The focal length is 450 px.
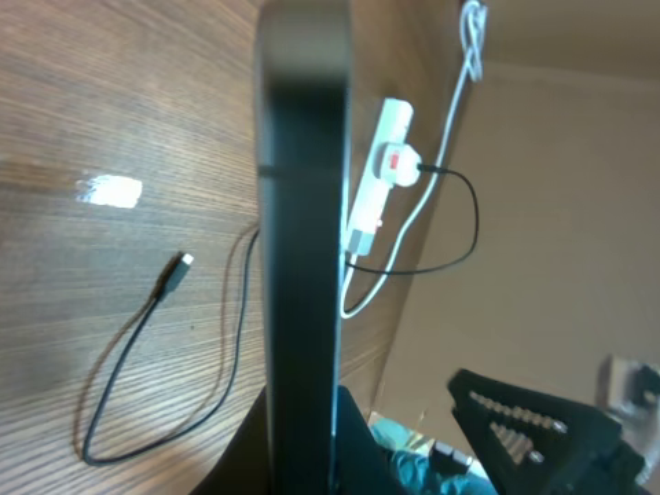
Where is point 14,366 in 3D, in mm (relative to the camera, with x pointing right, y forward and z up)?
(-180, 244, -68)

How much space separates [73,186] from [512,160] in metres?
0.84

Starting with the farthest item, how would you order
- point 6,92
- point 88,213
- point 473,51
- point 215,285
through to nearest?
point 473,51, point 215,285, point 88,213, point 6,92

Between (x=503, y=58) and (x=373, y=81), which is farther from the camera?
(x=503, y=58)

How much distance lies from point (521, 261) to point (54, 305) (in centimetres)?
82.8

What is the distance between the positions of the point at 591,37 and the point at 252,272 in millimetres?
696

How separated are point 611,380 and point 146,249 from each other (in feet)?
1.08

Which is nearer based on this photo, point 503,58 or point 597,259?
point 597,259

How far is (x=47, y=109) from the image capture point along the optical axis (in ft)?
0.72

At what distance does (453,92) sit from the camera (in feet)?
2.70

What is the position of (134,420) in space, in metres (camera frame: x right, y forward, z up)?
(-0.155, 0.344, -0.137)

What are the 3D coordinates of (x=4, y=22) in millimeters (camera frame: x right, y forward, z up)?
(-147, 193, 102)

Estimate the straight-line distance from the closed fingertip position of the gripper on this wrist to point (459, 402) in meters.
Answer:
0.22

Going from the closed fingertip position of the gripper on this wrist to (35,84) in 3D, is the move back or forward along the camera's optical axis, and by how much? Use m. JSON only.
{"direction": "forward", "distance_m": 0.116}

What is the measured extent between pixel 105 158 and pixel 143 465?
0.874 ft

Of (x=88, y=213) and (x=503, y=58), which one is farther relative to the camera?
(x=503, y=58)

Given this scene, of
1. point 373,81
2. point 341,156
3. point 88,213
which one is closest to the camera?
point 341,156

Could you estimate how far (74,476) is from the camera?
1.007 feet

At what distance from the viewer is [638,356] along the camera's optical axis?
805 mm

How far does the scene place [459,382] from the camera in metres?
0.29

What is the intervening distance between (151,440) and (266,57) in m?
0.40

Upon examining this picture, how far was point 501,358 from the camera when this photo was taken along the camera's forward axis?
895 mm

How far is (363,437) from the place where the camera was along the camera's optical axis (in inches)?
2.71

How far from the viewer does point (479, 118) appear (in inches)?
36.57

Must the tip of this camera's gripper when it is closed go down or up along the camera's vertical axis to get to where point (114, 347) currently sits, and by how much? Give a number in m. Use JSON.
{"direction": "down", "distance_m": 0.036}

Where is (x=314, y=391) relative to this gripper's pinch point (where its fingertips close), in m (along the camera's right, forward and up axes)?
(0.003, -0.038, 0.016)

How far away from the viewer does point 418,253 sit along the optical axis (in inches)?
37.17
